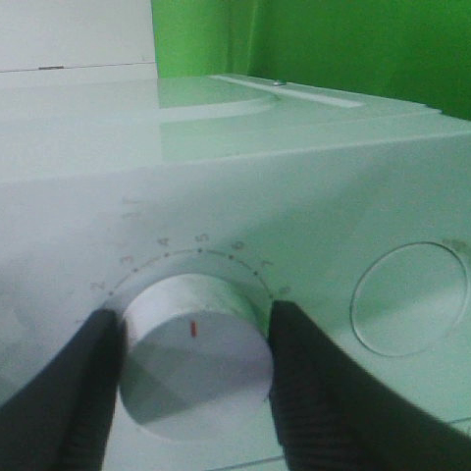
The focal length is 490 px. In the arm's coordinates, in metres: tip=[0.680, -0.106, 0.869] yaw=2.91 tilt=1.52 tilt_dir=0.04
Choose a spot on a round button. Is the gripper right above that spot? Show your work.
Round button: at (408, 300)
Spot straight below the gripper: (185, 344)
Offset right in the image ≈ -0.009 m, ignoring height (the point only appears right of the landing spot because of the viewpoint)
Offset up in the image ≈ 0.004 m
Image right, in the arm's axes = (cos(yaw), sin(yaw)) = (cos(2.91), sin(2.91)) = (-0.973, 0.230)
Image up, in the arm's axes = (-sin(yaw), cos(yaw)) = (-0.230, -0.973)
Move = offset right × image right + offset up × image up = -0.009 × (-0.973, 0.230) + 0.004 × (-0.230, -0.973) = (0.008, -0.006) m
Goal = tip + move = (0.680, -0.106) + (0.008, -0.006) = (0.688, -0.112) m
Length of the move = √(0.008² + (-0.006)²) = 0.010 m
Lined up (within 0.02 m)? 0.010 < 0.02, so yes
